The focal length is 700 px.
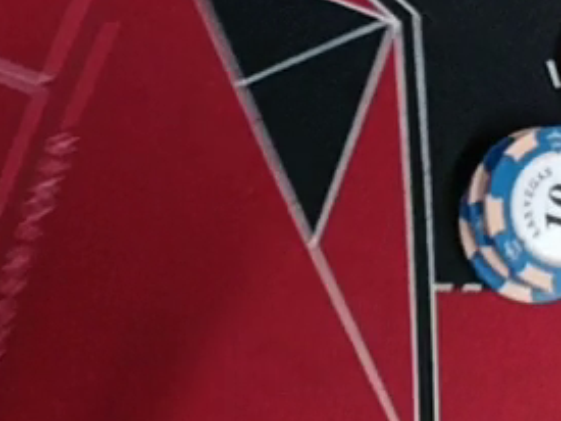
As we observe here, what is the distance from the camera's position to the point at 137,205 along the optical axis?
0.544 feet

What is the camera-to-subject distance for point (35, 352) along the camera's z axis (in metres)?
0.16

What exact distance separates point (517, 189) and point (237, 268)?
6.9 cm

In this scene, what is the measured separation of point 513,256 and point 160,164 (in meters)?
0.09

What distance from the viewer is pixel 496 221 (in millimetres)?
157

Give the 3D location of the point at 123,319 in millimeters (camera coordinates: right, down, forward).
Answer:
(-38, 26, 164)

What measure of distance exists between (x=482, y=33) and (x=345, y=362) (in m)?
0.09

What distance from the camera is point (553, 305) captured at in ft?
0.54

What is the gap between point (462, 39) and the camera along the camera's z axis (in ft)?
0.56

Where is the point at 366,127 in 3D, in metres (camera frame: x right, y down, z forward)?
(0.021, -0.020, 0.168)

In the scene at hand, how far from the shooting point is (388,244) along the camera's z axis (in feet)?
0.54

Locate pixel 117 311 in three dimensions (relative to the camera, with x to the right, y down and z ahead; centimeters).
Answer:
(-3.9, 2.4, 16.4)

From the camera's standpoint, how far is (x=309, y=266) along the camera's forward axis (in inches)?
6.51

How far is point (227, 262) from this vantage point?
0.542 feet

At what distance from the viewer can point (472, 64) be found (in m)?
0.17

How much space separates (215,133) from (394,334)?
2.55 inches

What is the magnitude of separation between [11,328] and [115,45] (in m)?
0.07

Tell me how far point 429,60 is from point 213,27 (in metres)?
0.06
